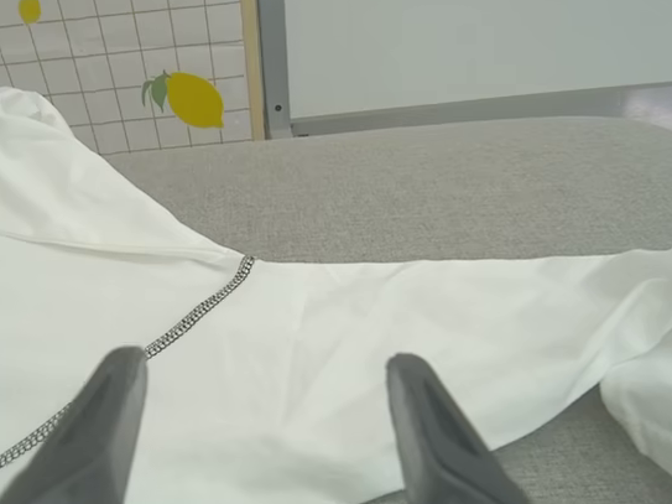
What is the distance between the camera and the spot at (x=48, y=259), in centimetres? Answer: 32.7 centimetres or so.
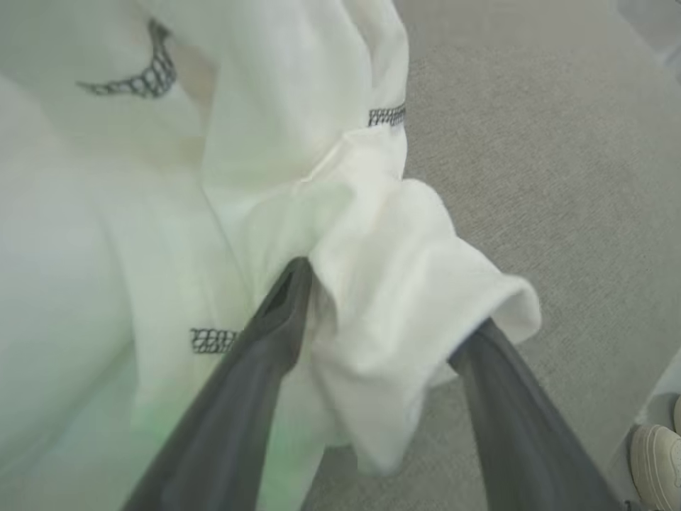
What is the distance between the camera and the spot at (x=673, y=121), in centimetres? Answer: 32.7 centimetres or so.
